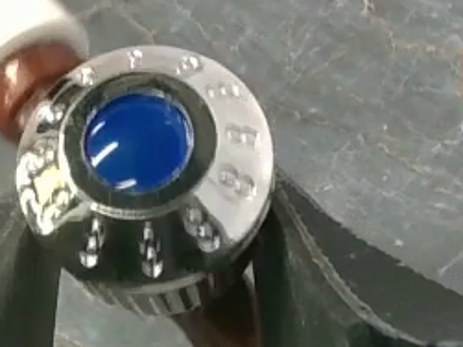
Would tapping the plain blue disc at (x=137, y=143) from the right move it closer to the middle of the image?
no
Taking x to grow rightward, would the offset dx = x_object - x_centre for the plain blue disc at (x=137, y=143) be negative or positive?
negative
